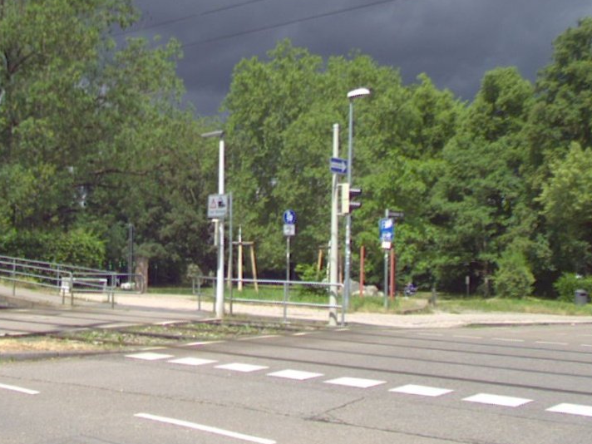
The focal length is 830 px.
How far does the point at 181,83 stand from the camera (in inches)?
1975

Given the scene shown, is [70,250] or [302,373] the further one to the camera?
[70,250]

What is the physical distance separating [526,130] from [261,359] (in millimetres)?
51022

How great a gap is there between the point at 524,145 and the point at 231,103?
2560cm

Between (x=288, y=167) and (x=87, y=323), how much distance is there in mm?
62252

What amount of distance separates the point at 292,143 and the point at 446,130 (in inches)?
609

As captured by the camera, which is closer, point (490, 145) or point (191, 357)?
point (191, 357)

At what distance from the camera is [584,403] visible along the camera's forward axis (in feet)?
28.4

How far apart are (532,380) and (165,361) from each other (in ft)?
14.0

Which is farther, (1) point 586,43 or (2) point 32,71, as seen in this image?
(1) point 586,43

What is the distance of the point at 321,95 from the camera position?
249 ft

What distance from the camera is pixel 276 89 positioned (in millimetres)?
73242

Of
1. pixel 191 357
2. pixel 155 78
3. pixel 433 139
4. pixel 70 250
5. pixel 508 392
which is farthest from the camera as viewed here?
pixel 433 139

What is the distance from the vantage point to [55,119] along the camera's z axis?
3748cm

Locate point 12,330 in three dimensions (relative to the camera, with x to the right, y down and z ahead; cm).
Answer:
(-506, 191, 1428)

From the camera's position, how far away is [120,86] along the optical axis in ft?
126

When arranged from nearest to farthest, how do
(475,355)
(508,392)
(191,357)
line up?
(508,392), (191,357), (475,355)

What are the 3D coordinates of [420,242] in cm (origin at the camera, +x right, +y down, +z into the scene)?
(499, 83, 3703)

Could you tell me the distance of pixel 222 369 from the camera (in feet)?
33.0

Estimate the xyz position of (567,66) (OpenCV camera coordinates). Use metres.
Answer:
(17.24, -9.89, 60.49)

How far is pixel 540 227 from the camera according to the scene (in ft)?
197

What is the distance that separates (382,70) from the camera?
7902 cm

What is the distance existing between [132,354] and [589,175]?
44.9 m
